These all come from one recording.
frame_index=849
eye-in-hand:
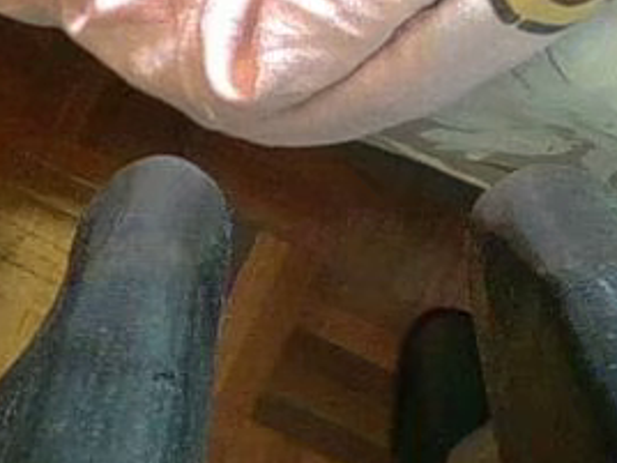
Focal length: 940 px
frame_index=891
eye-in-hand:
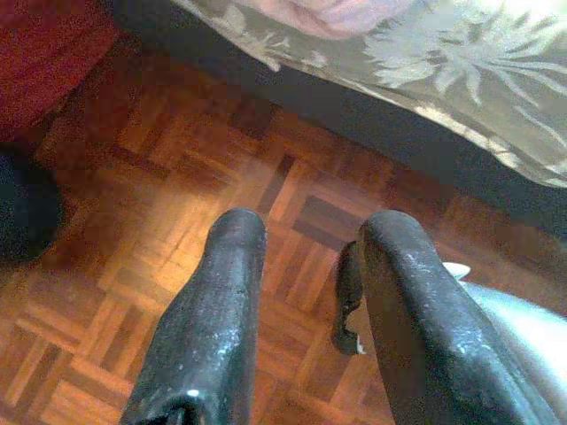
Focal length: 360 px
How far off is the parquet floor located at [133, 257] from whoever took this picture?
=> 674 millimeters
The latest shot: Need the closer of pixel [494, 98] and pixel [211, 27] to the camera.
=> pixel [494, 98]
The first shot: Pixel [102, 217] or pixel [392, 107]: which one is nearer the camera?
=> pixel [102, 217]
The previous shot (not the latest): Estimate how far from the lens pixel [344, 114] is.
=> 243 millimeters
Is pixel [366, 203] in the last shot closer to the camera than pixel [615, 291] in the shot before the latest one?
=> no
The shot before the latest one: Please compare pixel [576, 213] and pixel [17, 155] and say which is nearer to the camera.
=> pixel [576, 213]
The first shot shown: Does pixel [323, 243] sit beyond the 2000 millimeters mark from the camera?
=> no
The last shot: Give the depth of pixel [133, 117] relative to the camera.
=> 704 millimeters
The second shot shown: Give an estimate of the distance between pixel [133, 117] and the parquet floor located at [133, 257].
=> 274 millimeters
